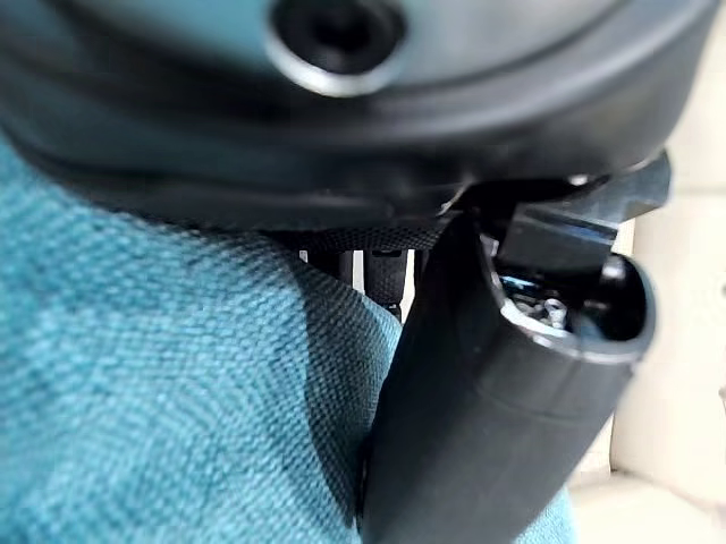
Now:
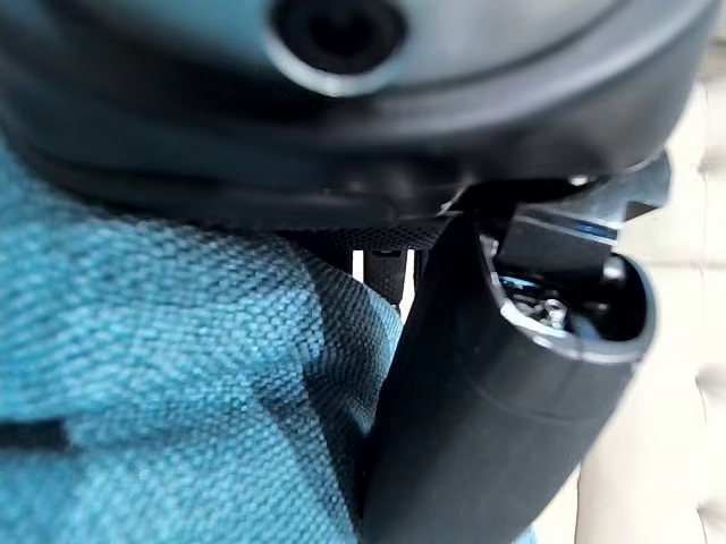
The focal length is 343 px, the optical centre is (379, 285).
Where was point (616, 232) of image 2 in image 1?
on the gripper
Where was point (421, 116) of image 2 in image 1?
moved
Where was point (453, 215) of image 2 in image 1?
on the gripper
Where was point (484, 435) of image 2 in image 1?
on the gripper
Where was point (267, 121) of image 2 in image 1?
on the gripper
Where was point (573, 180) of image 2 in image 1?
on the gripper
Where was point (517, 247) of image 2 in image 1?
on the gripper
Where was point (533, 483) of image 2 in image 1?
on the gripper
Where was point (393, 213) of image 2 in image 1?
on the gripper
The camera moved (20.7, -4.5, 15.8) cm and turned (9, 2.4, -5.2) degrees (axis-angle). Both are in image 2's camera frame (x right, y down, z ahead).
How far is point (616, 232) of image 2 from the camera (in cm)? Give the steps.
In image 1: it moves with the camera, so can't triangulate
Estimated depth: about 5.9 cm
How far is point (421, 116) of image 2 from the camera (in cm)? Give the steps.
In image 1: it moved, so can't triangulate
Estimated depth: about 4.9 cm
